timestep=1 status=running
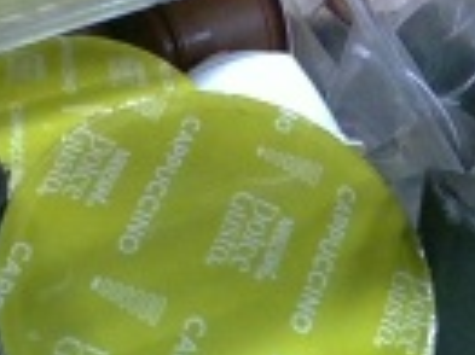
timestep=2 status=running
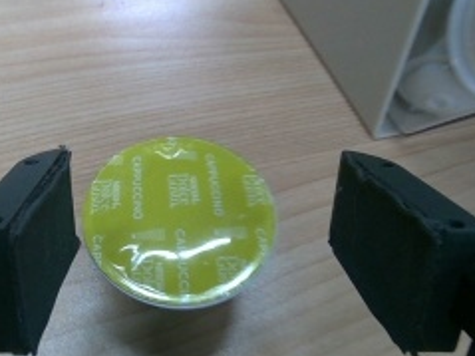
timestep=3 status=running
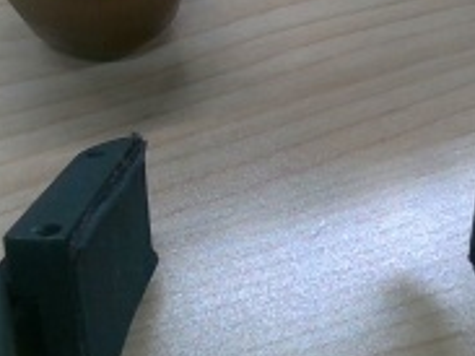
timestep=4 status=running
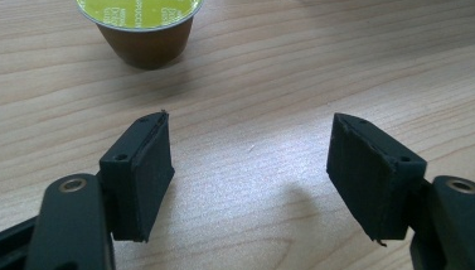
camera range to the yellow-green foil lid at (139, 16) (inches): 4.2
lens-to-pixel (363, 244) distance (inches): 4.2
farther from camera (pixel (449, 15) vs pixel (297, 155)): pixel (449, 15)
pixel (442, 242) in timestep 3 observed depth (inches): 4.7
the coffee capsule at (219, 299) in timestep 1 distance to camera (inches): 3.2
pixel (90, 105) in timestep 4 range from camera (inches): 4.9
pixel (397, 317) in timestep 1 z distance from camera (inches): 3.4
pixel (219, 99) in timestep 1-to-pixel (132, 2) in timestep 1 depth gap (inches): 2.2
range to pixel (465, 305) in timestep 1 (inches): 3.5
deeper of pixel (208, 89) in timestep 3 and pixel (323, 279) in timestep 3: pixel (208, 89) in timestep 3
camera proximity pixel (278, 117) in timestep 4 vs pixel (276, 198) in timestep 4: pixel (276, 198) in timestep 4
